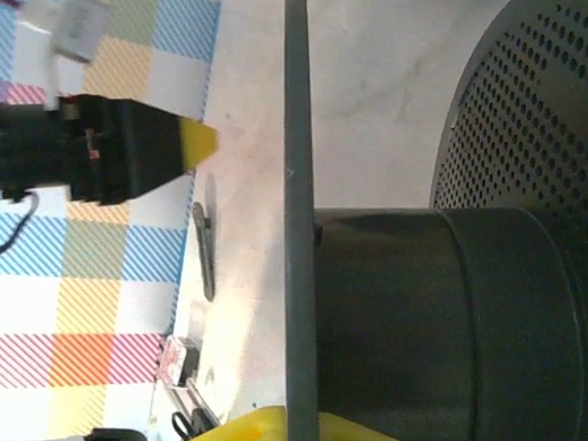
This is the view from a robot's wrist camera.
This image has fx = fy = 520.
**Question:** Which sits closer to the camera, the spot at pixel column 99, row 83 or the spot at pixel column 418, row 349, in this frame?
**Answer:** the spot at pixel column 418, row 349

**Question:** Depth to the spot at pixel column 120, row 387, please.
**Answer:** about 82.5 cm

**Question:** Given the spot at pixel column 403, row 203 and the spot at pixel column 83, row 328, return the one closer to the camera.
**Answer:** the spot at pixel column 403, row 203

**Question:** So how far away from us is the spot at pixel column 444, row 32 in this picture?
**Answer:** about 33.5 cm

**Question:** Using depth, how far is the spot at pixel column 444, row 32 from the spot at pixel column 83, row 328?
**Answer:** about 67.4 cm

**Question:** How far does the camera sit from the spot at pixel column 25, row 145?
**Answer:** about 32.7 cm

